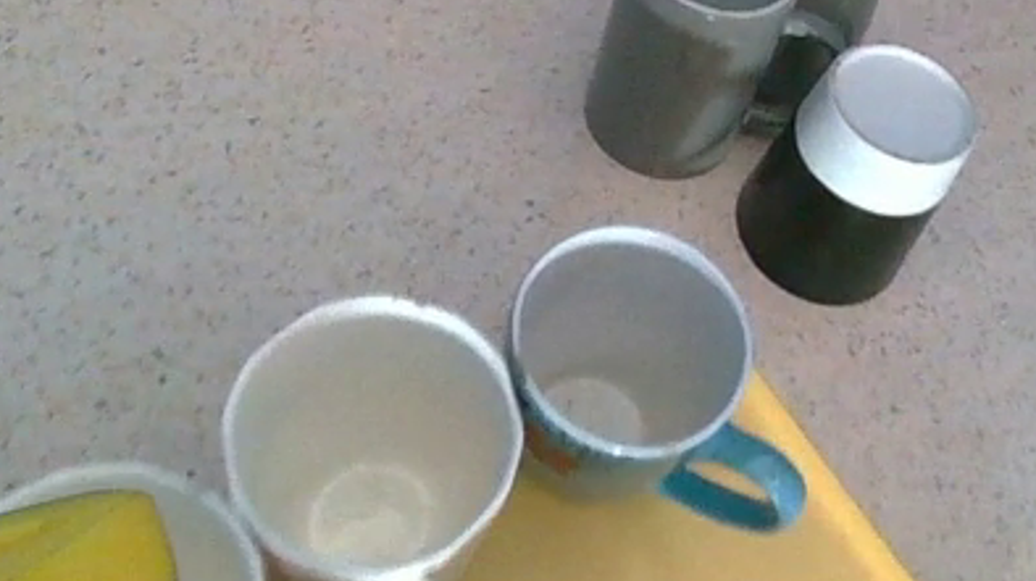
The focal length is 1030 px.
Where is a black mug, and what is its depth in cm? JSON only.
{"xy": [858, 174], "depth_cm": 42.5}
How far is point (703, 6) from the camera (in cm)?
43.8
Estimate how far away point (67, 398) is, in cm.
38.7
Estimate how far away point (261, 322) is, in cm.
42.2
